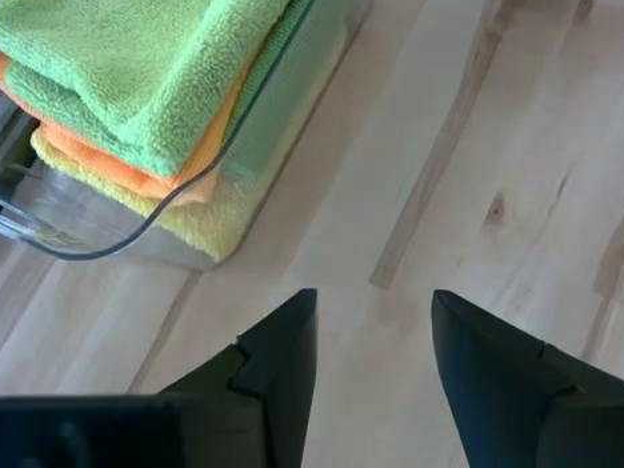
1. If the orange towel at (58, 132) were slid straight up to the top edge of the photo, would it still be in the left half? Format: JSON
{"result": "yes"}
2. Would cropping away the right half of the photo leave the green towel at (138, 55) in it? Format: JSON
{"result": "yes"}
